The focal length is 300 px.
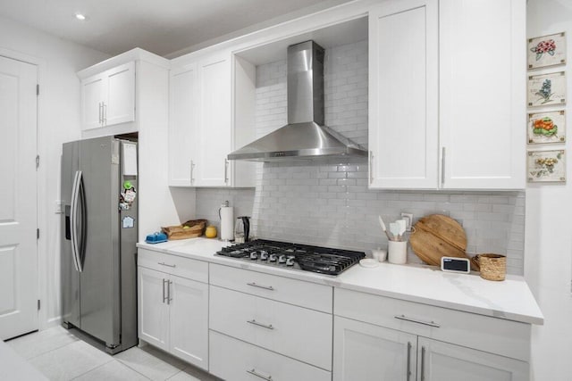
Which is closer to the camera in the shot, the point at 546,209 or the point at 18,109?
the point at 546,209

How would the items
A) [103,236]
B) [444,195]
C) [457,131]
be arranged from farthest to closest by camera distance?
[103,236] > [444,195] > [457,131]

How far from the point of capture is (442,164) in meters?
1.74

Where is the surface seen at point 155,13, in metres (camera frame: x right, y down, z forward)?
(-1.17, -1.58, 2.72)

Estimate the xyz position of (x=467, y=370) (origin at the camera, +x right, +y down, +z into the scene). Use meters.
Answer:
(0.84, 0.83, 1.40)

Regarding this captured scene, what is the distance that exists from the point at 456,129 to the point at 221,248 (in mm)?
1909

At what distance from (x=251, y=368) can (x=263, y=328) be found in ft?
0.99

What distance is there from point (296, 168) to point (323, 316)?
129cm

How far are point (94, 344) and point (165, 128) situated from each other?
2.12m

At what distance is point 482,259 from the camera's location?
69.0 inches

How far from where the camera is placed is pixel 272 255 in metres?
2.04

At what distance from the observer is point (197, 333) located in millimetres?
2301

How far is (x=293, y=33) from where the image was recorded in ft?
7.41

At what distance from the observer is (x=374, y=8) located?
1.94m

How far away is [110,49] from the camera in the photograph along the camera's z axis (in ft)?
11.4

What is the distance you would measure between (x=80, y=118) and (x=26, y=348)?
2.28 metres

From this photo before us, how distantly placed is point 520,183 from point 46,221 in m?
3.95

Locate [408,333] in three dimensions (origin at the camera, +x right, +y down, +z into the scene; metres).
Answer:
(0.61, 0.71, 1.52)

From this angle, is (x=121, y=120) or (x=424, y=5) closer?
(x=424, y=5)

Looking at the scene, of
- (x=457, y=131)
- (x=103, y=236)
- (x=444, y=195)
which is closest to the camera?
(x=457, y=131)

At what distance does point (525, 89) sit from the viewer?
5.12ft

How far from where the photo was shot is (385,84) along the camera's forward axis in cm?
191
